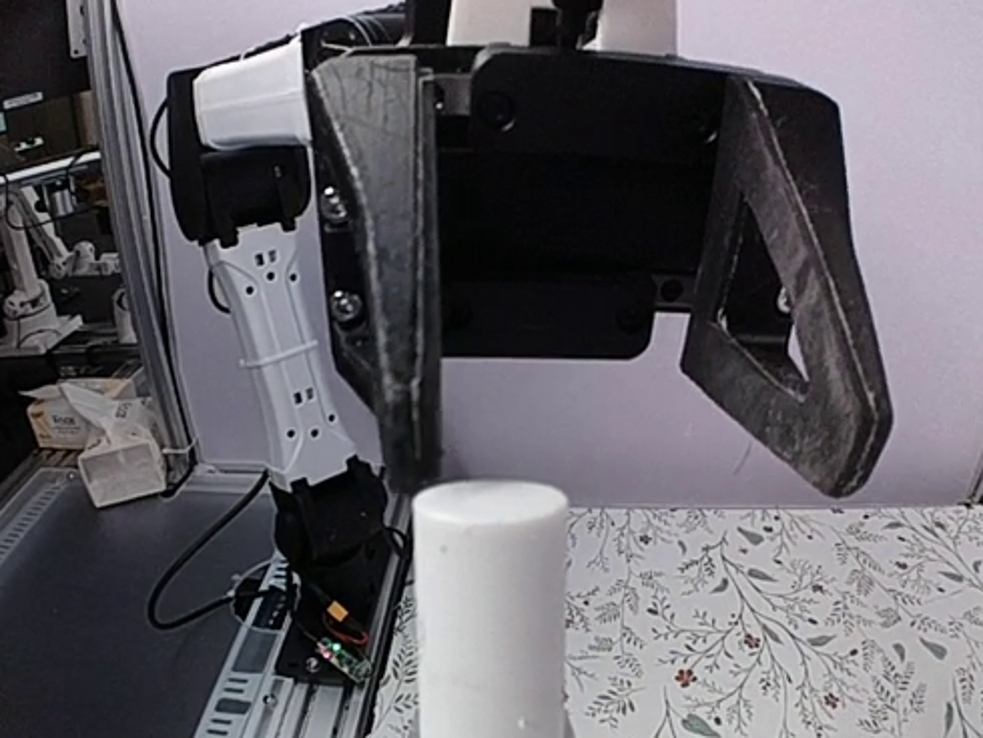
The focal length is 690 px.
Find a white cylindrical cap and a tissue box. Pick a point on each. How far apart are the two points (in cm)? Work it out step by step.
White cylindrical cap: pixel (488, 536), depth: about 5.9 cm
Tissue box: pixel (61, 426), depth: about 81.9 cm
Offset in the image plane: about 58.3 cm
Depth offset = 81.9 - 5.9 = 76.0 cm
Straight-line distance = sqrt(offset in the image plane^2 + depth offset^2) = sqrt(58.3^2 + 76.0^2) = 95.8 cm
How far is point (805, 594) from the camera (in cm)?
59.3
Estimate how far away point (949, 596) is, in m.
0.568
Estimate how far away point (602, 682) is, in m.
0.521
